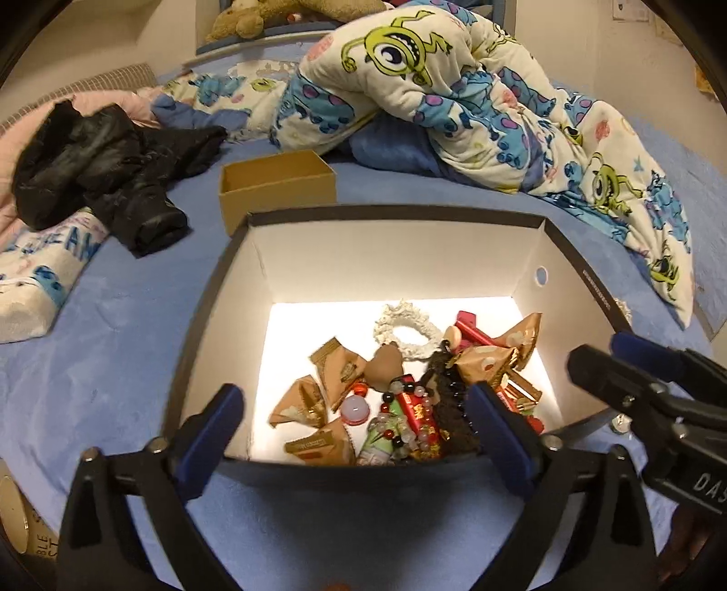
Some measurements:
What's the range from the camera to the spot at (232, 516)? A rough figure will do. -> It's roughly 16 centimetres from the lens.
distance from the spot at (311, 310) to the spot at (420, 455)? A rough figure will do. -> Best guess: 19 centimetres.
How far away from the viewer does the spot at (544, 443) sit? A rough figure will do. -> Somewhere near 6 centimetres.
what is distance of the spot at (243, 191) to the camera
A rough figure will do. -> It's roughly 38 centimetres from the lens.
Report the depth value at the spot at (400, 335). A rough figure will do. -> Close to 29 centimetres.
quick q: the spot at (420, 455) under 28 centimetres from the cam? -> yes
